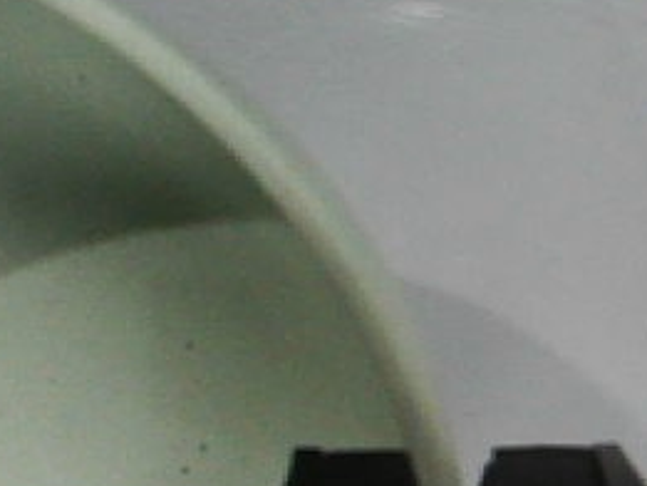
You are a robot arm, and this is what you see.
depth of the surface at <112, 452>:
6.2 inches.
camera range to the surface at <291, 380>:
6.0 inches.
the surface at <477, 83> range from camera:
7.5 inches.
estimated depth of the surface at <387, 100>:
7.7 inches.
the surface at <397, 8>–the surface at <321, 246> distance:
1.7 inches.
depth reading for the surface at <321, 246>:
6.9 inches.
the surface at <440, 197> depth:
7.7 inches.
